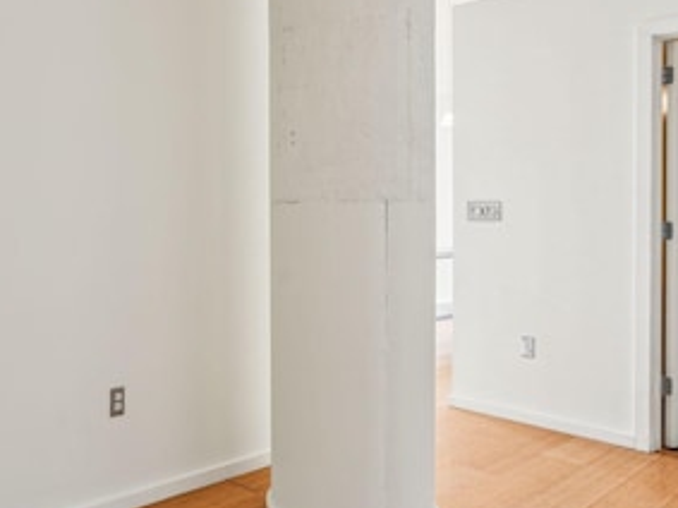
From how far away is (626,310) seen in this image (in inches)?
163

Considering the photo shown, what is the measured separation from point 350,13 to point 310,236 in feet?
2.64

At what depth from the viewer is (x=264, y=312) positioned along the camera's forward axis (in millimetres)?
3371

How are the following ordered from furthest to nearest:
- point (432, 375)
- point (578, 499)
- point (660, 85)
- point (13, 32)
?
point (660, 85), point (578, 499), point (432, 375), point (13, 32)

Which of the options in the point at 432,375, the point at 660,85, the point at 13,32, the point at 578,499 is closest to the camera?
the point at 13,32

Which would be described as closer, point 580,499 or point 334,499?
point 334,499

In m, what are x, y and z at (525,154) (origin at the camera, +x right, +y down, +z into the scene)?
(1.02, -0.59, 4.37)

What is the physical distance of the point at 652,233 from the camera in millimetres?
4047

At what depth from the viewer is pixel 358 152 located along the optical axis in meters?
2.51

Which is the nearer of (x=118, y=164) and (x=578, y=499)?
(x=118, y=164)

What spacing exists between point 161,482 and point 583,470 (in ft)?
6.64

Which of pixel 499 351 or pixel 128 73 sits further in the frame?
pixel 499 351

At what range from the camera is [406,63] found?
2551 millimetres

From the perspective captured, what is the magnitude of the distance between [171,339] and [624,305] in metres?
2.47

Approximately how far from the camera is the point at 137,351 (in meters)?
2.80

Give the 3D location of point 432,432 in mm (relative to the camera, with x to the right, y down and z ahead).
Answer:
(314, 665, 2827)

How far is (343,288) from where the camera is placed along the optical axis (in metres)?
2.56

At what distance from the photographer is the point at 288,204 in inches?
104

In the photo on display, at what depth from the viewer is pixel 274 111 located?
263 cm

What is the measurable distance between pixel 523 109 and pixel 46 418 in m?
3.19

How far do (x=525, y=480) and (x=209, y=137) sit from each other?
2134 mm

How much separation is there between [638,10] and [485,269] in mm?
1614

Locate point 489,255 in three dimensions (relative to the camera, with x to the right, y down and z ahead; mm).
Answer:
(852, -8, 4569)
